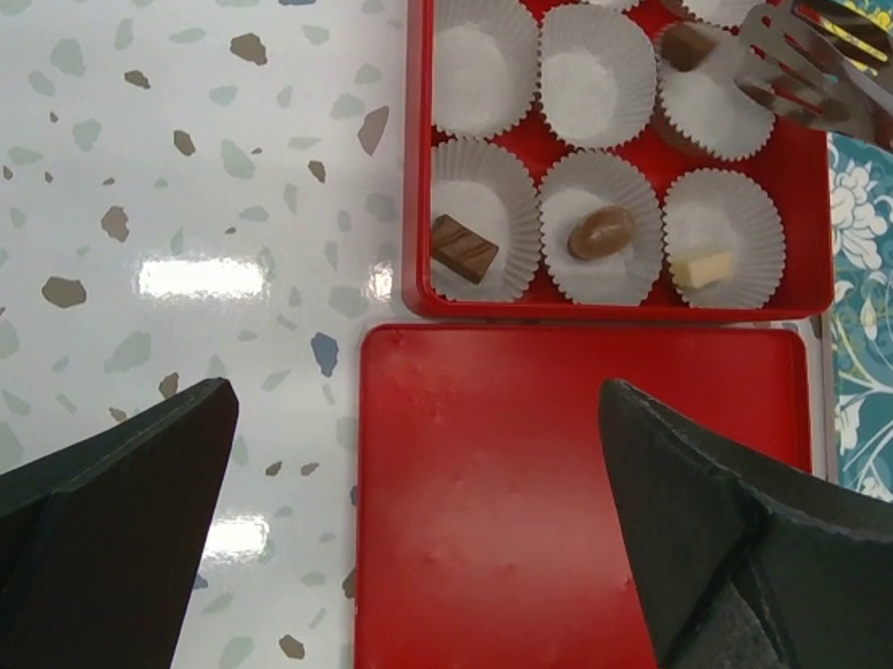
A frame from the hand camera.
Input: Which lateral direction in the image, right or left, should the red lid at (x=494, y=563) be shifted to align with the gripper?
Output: left
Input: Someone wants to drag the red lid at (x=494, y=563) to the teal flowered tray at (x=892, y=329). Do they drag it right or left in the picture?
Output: right
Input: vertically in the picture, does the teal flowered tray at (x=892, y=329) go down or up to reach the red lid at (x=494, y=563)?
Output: down
